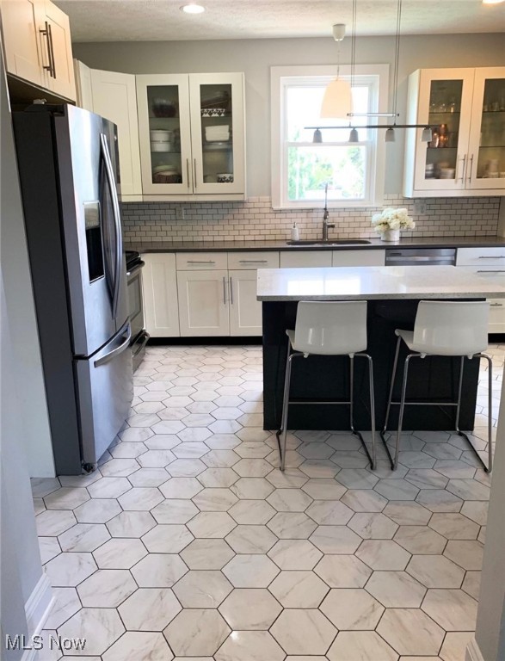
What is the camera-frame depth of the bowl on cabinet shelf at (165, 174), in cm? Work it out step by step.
Edges: (152, 174), (181, 174)
Real size across the line of sight ≈ 25.6 cm
Size in pixels = 181 − 152 = 29 px
Focal length ≈ 510 px
Distance = focal length × real size ÷ size in pixels = 510 × 25.6 ÷ 29 = 450.2 cm
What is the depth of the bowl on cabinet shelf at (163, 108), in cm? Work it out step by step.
Edges: (151, 108), (177, 108)
Real size across the line of sight ≈ 22.5 cm
Size in pixels = 177 − 151 = 26 px
Distance = focal length × real size ÷ size in pixels = 510 × 22.5 ÷ 26 = 441.3 cm
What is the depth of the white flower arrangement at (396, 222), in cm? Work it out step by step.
Edges: (371, 223), (412, 218)
Real size across the line of sight ≈ 36.2 cm
Size in pixels = √((412 − 371)² + (223 − 218)²) = 41 px
Distance = focal length × real size ÷ size in pixels = 510 × 36.2 ÷ 41 = 450.3 cm
